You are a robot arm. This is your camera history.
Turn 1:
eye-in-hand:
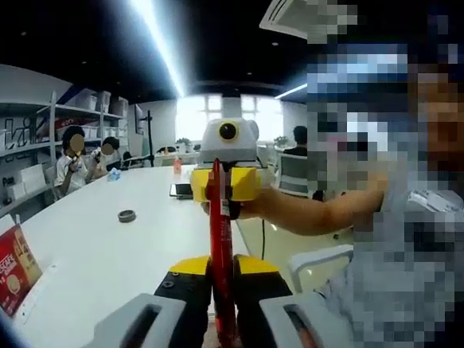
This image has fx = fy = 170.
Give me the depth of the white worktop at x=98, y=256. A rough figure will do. roughly 0.3 meters
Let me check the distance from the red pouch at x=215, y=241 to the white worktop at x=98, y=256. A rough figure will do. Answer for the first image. roughly 0.5 meters
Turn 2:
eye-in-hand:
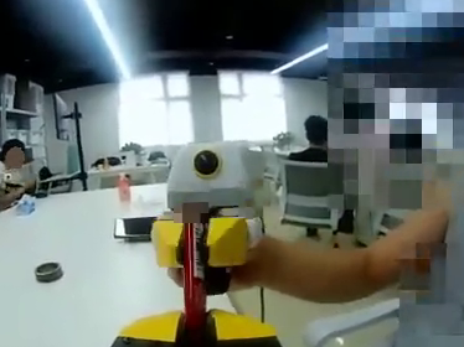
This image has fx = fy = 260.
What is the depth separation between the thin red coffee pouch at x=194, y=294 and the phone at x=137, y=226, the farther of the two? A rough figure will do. roughly 0.7 meters
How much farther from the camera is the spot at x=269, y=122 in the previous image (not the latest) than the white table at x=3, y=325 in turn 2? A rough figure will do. 4.5 meters
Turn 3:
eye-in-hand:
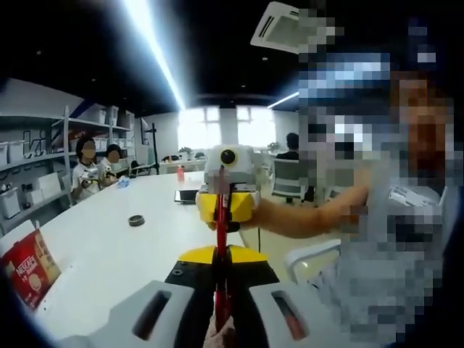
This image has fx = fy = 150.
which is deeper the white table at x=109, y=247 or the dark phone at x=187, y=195 the dark phone
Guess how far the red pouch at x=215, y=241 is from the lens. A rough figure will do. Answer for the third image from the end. roughly 0.1 meters
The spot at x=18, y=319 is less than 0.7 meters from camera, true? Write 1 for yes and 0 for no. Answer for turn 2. 1
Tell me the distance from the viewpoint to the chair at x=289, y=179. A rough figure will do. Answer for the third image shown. roughly 1.9 meters
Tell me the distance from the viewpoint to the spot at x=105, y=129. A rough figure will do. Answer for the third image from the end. roughly 2.8 meters
